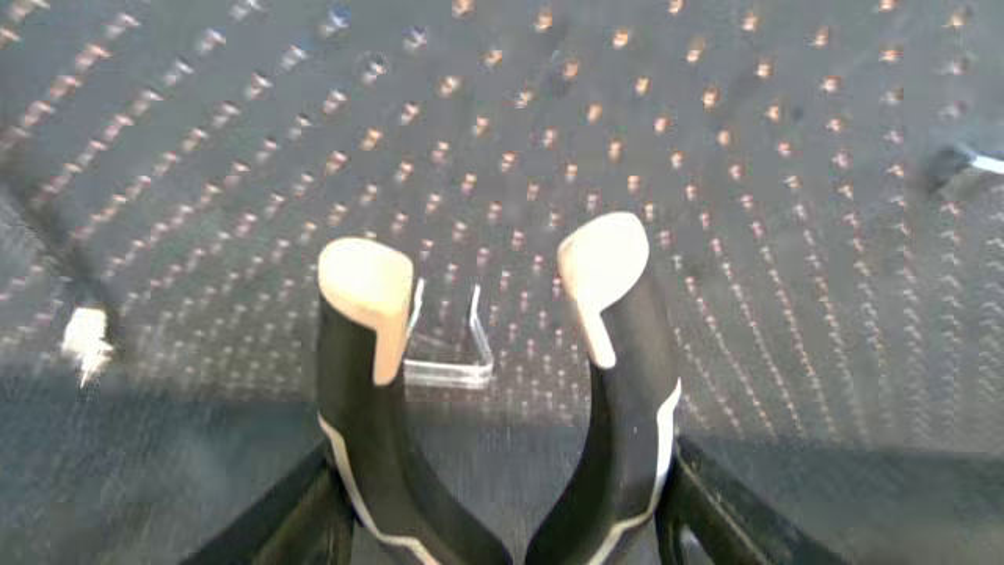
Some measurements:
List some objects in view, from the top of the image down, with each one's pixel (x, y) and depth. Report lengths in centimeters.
1. white plastic piece: [601, 261]; 7.1 cm
2. white plastic piece: [367, 281]; 7.3 cm
3. white plastic piece: [83, 341]; 27.4 cm
4. silver metal piece: [432, 374]; 30.6 cm

